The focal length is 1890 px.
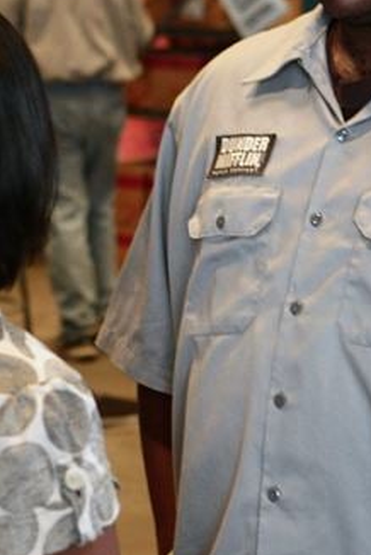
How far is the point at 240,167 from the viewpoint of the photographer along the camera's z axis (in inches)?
82.0

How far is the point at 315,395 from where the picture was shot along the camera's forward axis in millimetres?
1943

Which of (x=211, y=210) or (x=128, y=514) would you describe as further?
(x=128, y=514)

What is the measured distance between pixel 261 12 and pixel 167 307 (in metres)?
4.77

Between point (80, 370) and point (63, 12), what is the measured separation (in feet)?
4.35

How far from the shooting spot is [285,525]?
196 centimetres

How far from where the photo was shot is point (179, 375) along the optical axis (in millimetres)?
2128

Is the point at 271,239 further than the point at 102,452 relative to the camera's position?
Yes

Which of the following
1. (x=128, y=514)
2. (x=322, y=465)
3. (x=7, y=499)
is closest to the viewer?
(x=7, y=499)

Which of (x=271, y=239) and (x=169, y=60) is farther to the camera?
(x=169, y=60)

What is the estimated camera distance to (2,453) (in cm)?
148

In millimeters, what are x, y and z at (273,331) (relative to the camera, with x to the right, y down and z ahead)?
(93, 57, 1993)

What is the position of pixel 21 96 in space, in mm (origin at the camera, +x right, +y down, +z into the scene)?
(-137, -151, 1573)

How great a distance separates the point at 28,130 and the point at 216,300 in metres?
0.54

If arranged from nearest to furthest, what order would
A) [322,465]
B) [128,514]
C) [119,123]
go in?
[322,465]
[128,514]
[119,123]

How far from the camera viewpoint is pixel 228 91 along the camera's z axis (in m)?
2.17

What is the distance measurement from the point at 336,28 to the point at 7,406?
2.70ft

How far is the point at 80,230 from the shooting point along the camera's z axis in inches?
279

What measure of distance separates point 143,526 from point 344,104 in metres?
3.25

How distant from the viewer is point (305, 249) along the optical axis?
2.00 metres

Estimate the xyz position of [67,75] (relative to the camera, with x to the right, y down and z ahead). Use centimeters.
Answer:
(-44, -75, 698)

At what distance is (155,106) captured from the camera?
787 cm

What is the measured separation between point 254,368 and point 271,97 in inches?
13.0
